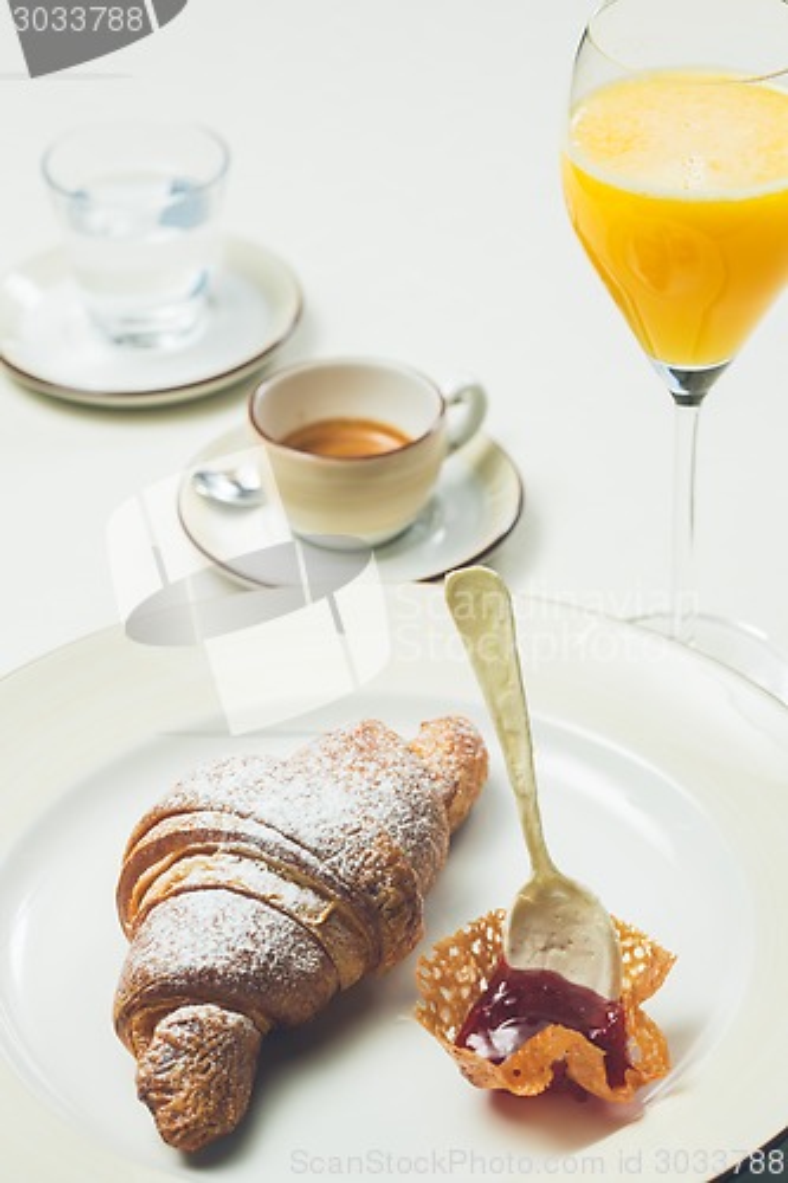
**Question:** Does the croissant seen at (275, 902) lie beyond 40 cm of the camera? Format: JSON
**Answer:** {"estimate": true}

**Question:** What is the depth value of the small white plate seen at (403, 559)? Report lengths in centimetres. Format: JSON
**Answer:** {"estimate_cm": 97.7}

**Question:** So how far away from us is the espresso cup seen at (358, 445) in this picture? Report lengths in centimetres. Format: JSON
**Answer:** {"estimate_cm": 100.7}

**Question:** depth from camera for the surface at (633, 746)
Report lengths in centimetres. Format: JSON
**Answer:** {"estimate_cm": 85.4}

**Question:** Okay, the drinking glass of water seen at (140, 225) versus the surface at (576, 826): which one's closer to the camera? Format: JSON
**Answer:** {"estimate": "surface at (576, 826)"}

**Question:** Please report the distance between the lens and the surface at (360, 656). Report lengths in centimetres. Format: JSON
**Answer:** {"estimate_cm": 89.2}

**Question:** For this image, determine the depth of the surface at (476, 997). Report lengths in centimetres. Format: JSON
**Answer:** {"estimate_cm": 77.3}

